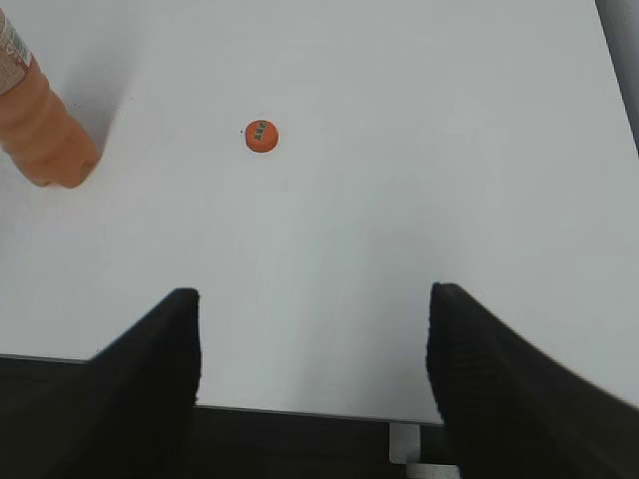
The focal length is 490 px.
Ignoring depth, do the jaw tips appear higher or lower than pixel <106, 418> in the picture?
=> The jaw tips are higher in the picture.
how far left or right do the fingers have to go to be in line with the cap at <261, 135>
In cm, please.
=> The left/right displacement of the cap at <261, 135> relative to the tool tip is 4.4 cm to the left.
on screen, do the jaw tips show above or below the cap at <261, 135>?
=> The jaw tips appear below the cap at <261, 135> in the camera image.
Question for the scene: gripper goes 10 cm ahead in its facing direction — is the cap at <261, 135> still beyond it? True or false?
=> True
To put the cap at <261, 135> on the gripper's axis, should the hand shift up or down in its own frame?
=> To aim directly at the cap at <261, 135>, the end effector must shift, in its own frame, down.
